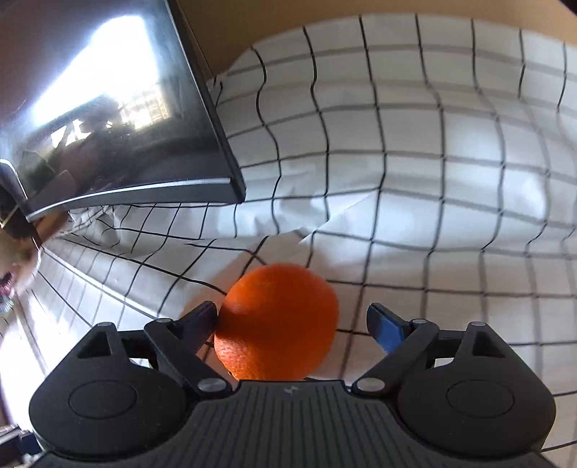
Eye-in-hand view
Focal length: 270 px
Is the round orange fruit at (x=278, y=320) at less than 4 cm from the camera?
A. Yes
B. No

B

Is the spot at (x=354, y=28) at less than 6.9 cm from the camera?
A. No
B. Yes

A

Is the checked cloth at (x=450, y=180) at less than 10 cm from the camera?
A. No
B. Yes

A

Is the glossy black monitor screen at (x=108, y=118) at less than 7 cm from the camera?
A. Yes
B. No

B

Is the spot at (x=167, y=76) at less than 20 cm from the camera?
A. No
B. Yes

B

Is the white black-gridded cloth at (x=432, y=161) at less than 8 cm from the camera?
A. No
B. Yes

A

